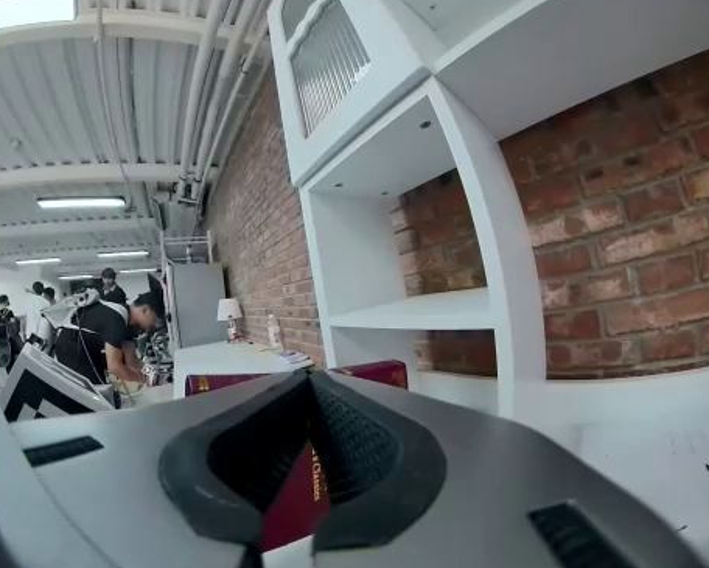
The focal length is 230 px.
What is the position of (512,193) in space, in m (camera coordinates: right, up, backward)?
(0.242, 0.127, -0.315)

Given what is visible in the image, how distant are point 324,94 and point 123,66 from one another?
211.6cm

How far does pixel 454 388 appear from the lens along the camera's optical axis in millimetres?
484

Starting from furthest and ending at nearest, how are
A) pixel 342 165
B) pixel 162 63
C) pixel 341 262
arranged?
1. pixel 162 63
2. pixel 341 262
3. pixel 342 165

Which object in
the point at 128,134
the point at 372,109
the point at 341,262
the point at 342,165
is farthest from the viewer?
the point at 128,134

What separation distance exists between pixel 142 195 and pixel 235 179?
7.431 feet

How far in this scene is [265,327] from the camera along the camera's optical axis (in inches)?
58.83

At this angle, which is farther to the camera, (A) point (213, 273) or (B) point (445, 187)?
(A) point (213, 273)

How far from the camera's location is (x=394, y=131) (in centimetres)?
26.8

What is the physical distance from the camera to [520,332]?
21.6 centimetres

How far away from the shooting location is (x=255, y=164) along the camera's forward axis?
4.405 ft

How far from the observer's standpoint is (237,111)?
1.402 m

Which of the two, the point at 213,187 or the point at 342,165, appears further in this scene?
the point at 213,187

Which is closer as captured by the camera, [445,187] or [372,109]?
[372,109]

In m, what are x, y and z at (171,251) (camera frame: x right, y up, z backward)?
(-2.124, 0.342, -2.208)

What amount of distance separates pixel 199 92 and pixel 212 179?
1458mm

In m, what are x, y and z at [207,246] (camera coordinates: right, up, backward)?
(-1.822, 0.441, -2.527)

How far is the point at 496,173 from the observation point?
264mm

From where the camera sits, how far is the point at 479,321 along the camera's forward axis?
215 millimetres

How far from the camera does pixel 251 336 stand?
5.763ft

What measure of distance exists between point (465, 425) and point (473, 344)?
1.694 feet

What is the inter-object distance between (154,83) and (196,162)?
37.17 inches

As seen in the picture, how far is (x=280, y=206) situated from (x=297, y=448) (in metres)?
1.205
